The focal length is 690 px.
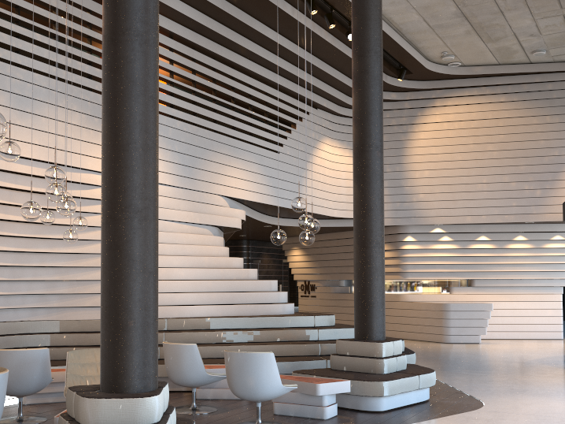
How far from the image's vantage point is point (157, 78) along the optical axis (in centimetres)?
469

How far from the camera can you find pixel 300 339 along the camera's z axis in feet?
32.4

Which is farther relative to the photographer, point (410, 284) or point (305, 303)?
point (305, 303)

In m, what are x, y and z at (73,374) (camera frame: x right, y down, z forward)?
(-2.00, 1.55, 6.51)

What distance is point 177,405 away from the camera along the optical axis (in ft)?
25.7

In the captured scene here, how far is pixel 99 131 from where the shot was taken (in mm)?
9304

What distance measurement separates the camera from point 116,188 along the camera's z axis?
445cm

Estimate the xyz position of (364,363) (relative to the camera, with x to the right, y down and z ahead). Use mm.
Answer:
(951, 1752, 7957)

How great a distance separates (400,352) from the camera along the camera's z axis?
325 inches

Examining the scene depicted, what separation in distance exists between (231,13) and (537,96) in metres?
7.89

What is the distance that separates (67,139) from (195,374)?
11.5 feet

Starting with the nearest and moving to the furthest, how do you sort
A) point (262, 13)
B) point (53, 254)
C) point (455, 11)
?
point (53, 254) < point (262, 13) < point (455, 11)

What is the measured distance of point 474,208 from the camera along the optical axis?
51.7ft

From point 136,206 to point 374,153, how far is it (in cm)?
451

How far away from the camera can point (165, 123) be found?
1056cm

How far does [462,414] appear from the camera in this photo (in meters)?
7.30

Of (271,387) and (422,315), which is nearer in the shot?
(271,387)

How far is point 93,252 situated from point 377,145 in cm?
402

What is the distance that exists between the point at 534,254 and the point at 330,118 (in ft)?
18.8

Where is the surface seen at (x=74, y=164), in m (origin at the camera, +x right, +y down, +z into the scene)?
(-2.65, -0.60, 8.82)

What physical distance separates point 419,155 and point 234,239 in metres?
7.43

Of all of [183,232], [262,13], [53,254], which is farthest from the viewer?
[262,13]

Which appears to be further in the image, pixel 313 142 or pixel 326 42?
pixel 313 142
